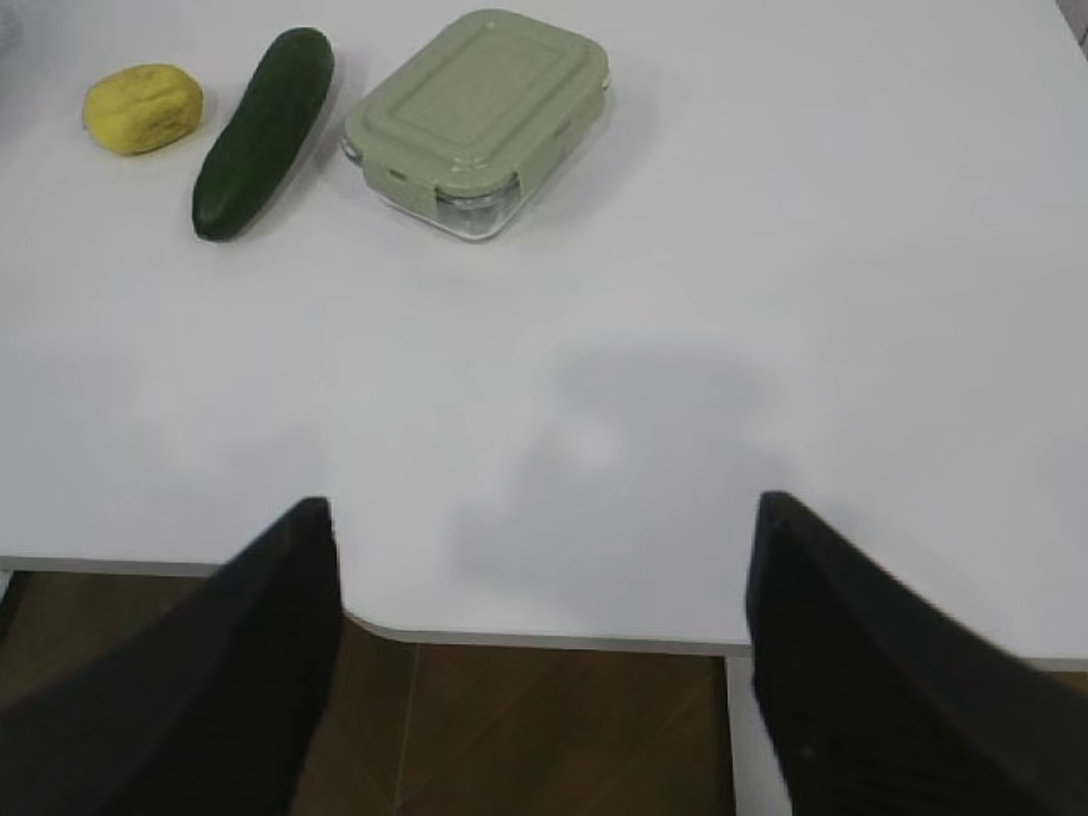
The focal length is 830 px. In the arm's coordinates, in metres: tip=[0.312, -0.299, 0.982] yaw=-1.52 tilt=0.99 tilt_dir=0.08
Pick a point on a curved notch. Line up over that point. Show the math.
Curved notch: pixel (393, 634)
Where the gripper would land: (552, 767)
Offset right in the picture ≈ -0.064 m
Offset up in the picture ≈ 0.052 m
Picture right, in the arm's axes = (cos(yaw), sin(yaw)) = (cos(-1.52), sin(-1.52)) = (0.051, -0.999)
Picture up, in the arm's axes = (-sin(yaw), cos(yaw)) = (0.999, 0.051)
Move = offset right × picture right + offset up × picture up = -0.064 × (0.051, -0.999) + 0.052 × (0.999, 0.051) = (0.049, 0.067) m
Target = tip + move = (0.312, -0.299) + (0.049, 0.067) = (0.361, -0.232) m
Length of the move = √(0.049² + 0.067²) = 0.083 m
Lined up before the move (within 0.02 m)? 0.083 ≥ 0.02, so no
